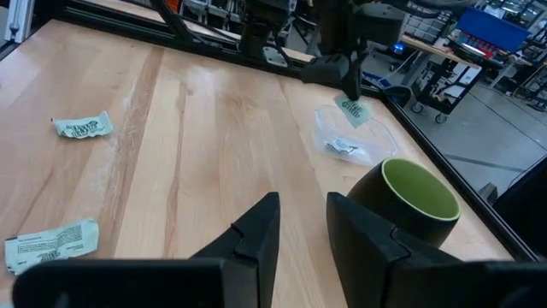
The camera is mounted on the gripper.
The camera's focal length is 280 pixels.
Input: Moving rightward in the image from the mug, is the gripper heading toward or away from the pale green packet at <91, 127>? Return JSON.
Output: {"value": "away from"}
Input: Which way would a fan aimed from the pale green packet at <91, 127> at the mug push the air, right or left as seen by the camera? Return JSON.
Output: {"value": "right"}
